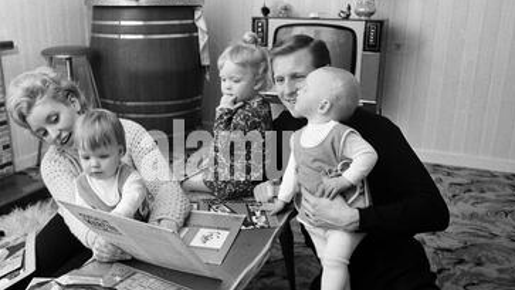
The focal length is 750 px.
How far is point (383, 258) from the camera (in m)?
2.003
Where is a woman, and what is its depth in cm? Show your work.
Pixel: (61, 158)
Opposite edges: (12, 81), (176, 231)
Span in pixels = √((176 − 12)² + (231 − 81)²) = 222 px
Physical span ≈ 61.2 cm
Depth = focal length × physical span ÷ span in pixels = 750 × 61.2 ÷ 222 = 206.8 cm
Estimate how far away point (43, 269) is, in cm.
208.1
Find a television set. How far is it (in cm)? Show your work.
Pixel: (341, 47)
Opposite edges: (253, 17), (383, 66)
Span in pixels = √((383 − 253)² + (66 − 17)²) = 139 px
Physical span ≈ 67.7 cm
Depth = focal length × physical span ÷ span in pixels = 750 × 67.7 ÷ 139 = 365.3 cm
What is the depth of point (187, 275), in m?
1.825
